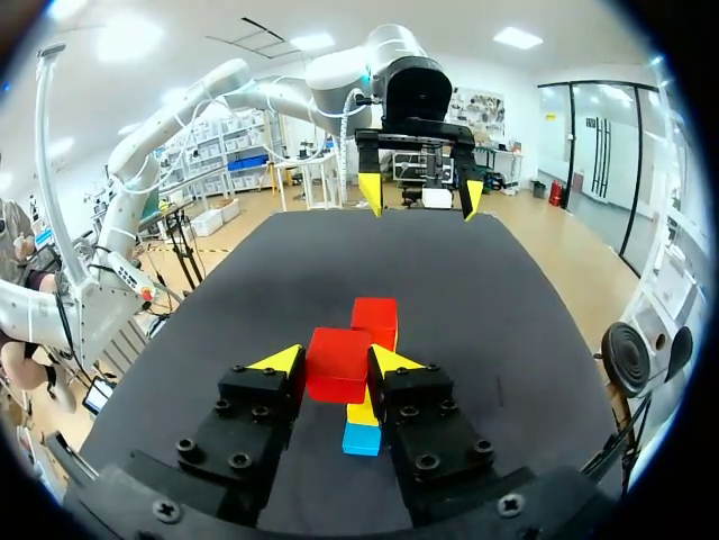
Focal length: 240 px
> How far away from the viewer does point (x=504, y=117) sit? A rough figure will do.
3.07 m
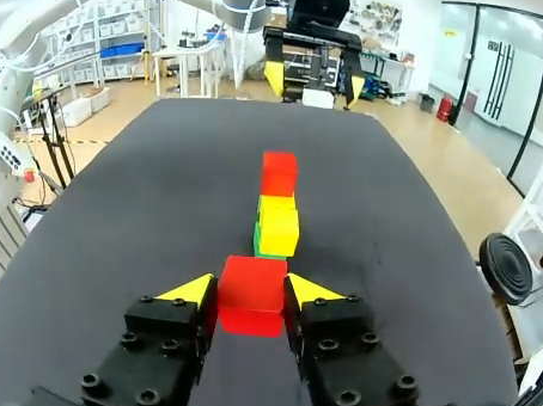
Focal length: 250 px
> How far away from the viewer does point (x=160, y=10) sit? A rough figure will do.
2.99 m
